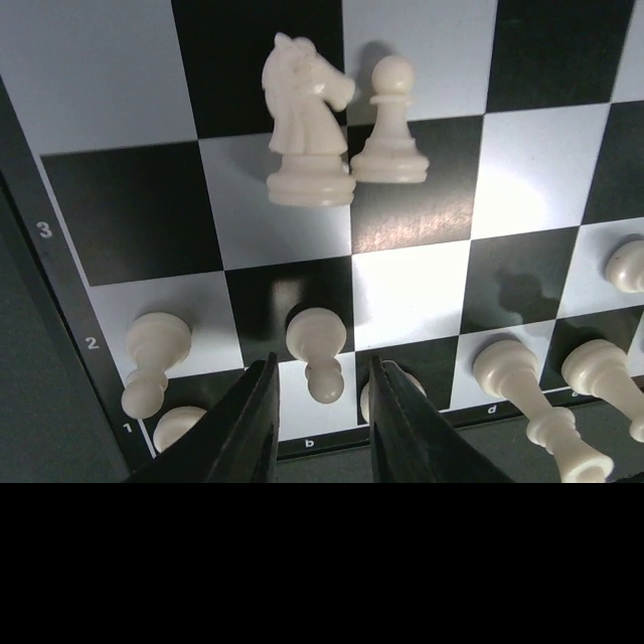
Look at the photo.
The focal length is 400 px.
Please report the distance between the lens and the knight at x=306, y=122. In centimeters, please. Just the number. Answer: 7.4
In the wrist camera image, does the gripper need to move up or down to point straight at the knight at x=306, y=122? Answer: up
